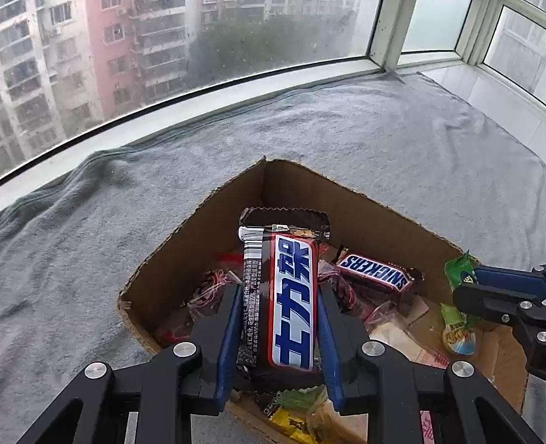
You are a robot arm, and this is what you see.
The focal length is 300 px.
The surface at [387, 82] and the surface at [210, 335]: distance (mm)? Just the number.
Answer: 627
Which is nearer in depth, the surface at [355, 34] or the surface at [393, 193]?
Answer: surface at [393, 193]
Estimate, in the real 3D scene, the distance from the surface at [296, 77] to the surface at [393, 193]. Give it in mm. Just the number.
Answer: 271
